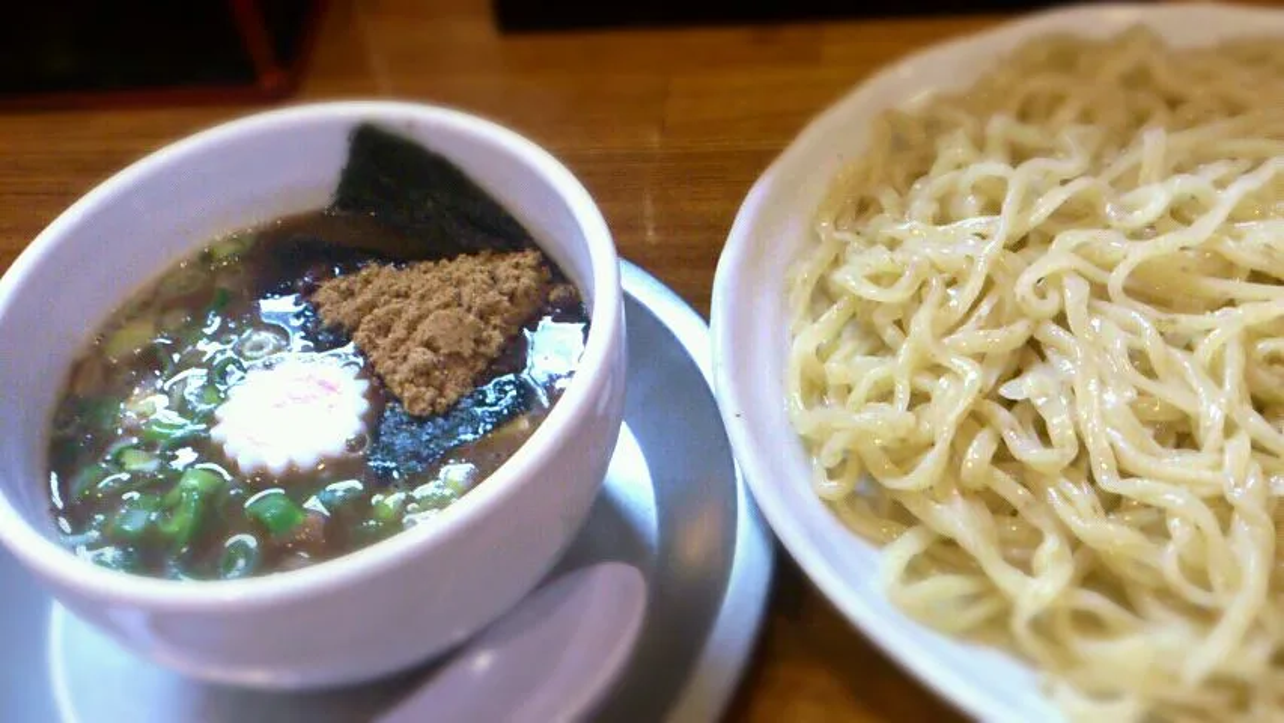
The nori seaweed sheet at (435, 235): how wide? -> roughly 6.3 centimeters
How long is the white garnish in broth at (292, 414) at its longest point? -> It measures roughly 3.6 centimeters.
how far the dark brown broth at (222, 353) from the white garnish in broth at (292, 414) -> I'd say 3.0 centimeters.
